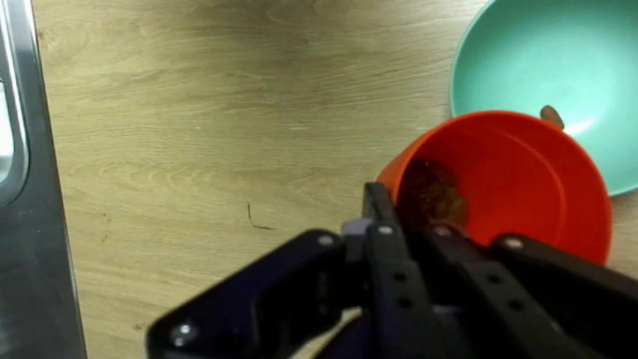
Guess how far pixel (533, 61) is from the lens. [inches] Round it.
13

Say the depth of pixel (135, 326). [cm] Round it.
56

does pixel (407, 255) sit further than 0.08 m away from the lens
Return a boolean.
True

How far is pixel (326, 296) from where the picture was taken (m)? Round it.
0.12

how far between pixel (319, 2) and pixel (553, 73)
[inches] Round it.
8

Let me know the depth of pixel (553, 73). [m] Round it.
0.34

